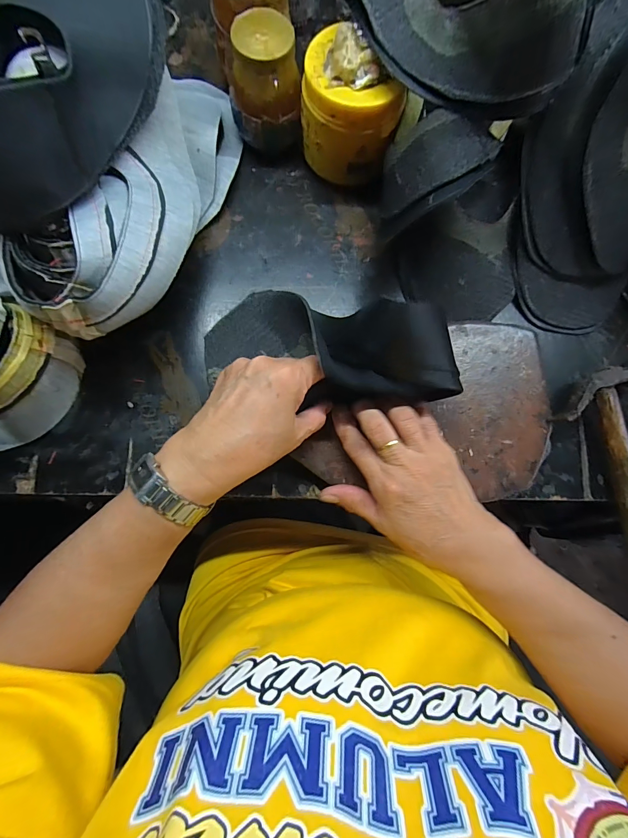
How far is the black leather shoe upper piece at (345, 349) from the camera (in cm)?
31.3
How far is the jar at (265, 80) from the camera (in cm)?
34.6
